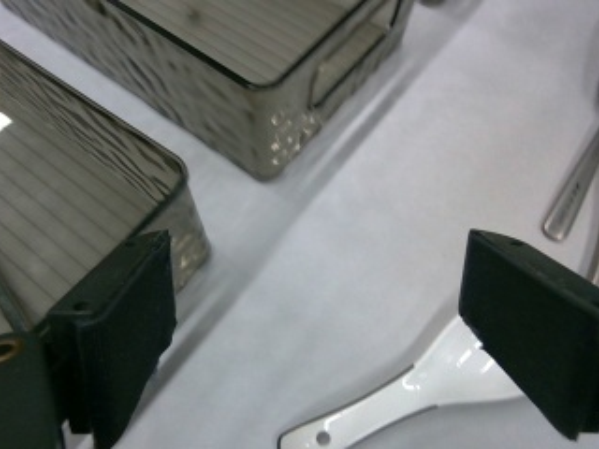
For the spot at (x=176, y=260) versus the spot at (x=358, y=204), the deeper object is the spot at (x=358, y=204).
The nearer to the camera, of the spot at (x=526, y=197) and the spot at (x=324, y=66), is the spot at (x=324, y=66).
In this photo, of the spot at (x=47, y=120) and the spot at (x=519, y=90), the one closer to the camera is the spot at (x=47, y=120).
